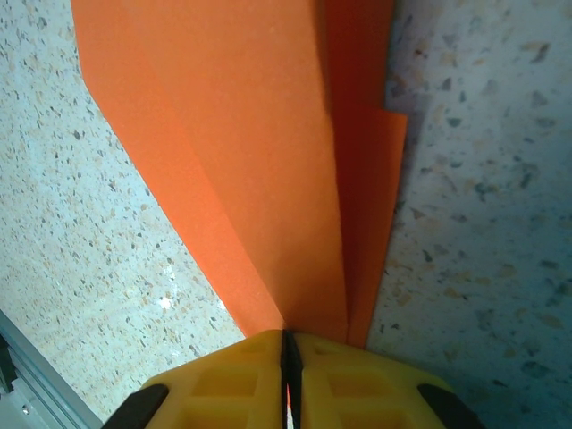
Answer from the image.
### From the camera's point of view, which is nearer: pixel (229, 312) or pixel (377, 303)?
pixel (377, 303)

### From the camera's point of view, which is nearer: pixel (105, 377) or pixel (201, 292)?
pixel (201, 292)

### From this vantage point, how far off is the plane @ (260, 161), in cm? Digits only.
7.4

### Checking: how far is pixel (377, 303) from the plane @ (260, 161), in cm? Digits only.
3.9

